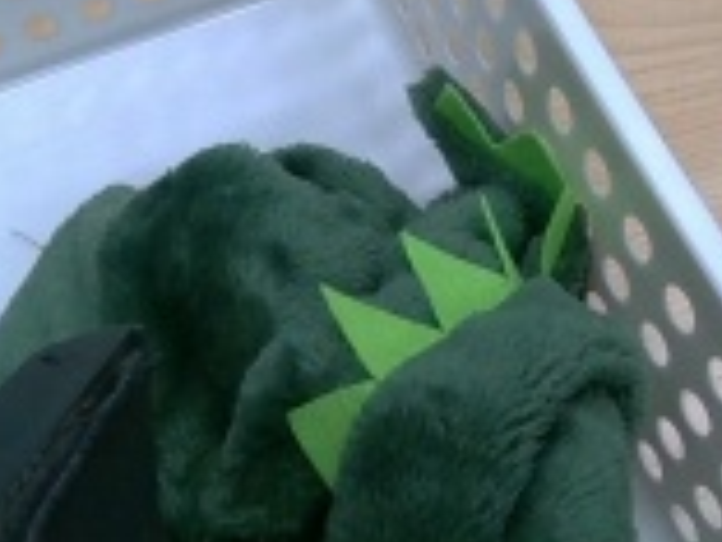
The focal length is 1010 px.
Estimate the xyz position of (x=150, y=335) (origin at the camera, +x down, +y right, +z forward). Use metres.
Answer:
(0.011, -0.036, 0.174)

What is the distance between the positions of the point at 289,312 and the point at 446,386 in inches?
1.58

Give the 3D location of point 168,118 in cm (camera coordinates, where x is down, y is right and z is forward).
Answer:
(-3.8, -4.8, 25.4)

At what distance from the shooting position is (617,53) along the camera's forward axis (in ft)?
0.857

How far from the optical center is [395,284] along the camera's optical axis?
0.152 metres

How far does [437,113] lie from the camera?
0.651ft

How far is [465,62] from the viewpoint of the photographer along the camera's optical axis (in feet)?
0.716

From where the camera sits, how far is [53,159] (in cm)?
25.0

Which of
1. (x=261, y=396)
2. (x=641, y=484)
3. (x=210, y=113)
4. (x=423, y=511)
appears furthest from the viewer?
(x=210, y=113)

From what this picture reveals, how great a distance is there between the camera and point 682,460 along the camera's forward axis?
7.16 inches

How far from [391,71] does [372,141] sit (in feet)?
0.069

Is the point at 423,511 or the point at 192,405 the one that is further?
the point at 192,405

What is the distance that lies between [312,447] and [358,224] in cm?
5.4

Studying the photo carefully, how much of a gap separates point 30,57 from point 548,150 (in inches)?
5.58

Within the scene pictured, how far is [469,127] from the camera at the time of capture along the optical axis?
0.192 meters

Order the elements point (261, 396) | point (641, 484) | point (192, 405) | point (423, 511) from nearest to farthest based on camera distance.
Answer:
point (423, 511)
point (261, 396)
point (192, 405)
point (641, 484)

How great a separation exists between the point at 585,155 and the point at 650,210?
0.064 feet

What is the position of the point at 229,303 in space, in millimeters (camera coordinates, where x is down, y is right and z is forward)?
(5, -21, 159)

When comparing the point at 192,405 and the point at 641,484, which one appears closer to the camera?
the point at 192,405

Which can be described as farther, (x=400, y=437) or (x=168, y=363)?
(x=168, y=363)

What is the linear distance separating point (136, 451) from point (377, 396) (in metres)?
0.037

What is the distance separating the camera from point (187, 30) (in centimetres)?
26.5

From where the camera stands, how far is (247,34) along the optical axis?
0.264 m
